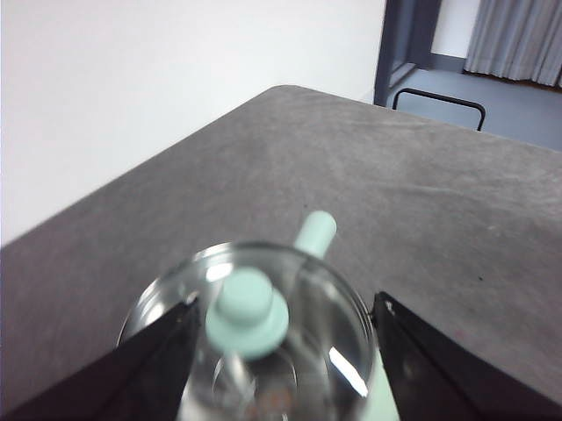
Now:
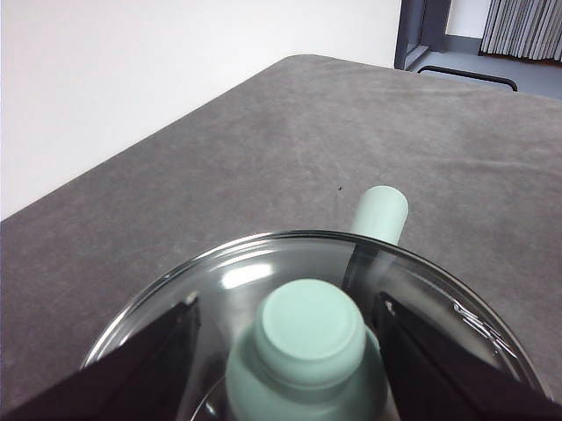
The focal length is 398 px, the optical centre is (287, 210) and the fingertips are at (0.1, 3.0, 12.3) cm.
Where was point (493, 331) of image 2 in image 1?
[362, 313]
